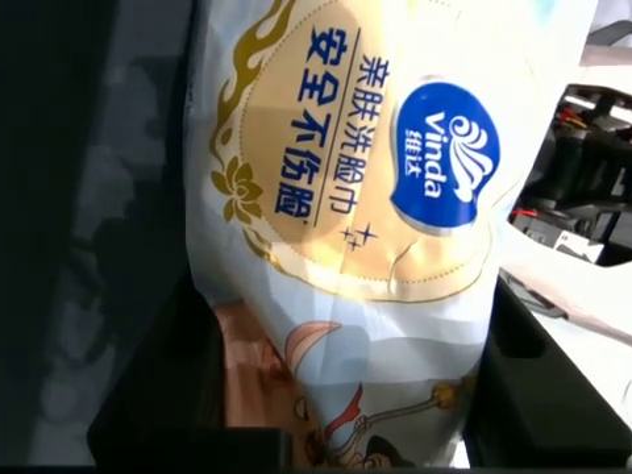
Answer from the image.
Query: I want to know how far the spot at (570, 141) is from the camera. I need it in centimetres. No need to be exact.
Result: 82
Query: please estimate depth for the spot at (593, 103)
I need it in centimetres. No need to be exact.
Result: 84
Query: What's the 3D distance the spot at (568, 235) to the spot at (583, 248)? I need it in centimetres. No need to be exact.
Result: 4
